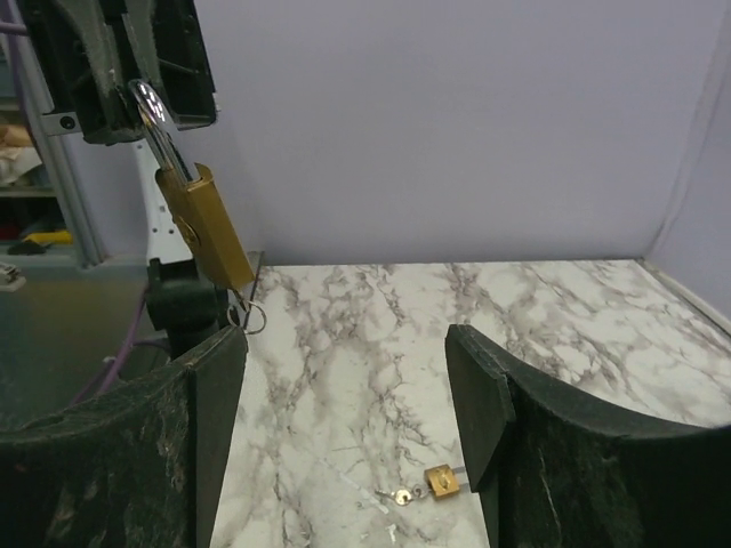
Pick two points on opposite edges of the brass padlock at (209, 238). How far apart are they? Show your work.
Real size ≈ 3.9 cm
Opposite edges: (187, 184), (231, 289)
Size in pixels = √((231 - 187)² + (289 - 184)²) = 114 px
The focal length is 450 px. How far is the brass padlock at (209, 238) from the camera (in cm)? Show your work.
Depth = focal length × real size / size in pixels = 450 × 3.9 / 114 = 15.4 cm
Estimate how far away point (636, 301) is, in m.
0.735
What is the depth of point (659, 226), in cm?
85.1
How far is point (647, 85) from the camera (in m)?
0.718
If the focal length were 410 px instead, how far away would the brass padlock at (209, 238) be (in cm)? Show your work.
Depth = focal length × real size / size in pixels = 410 × 3.9 / 114 = 14.0 cm
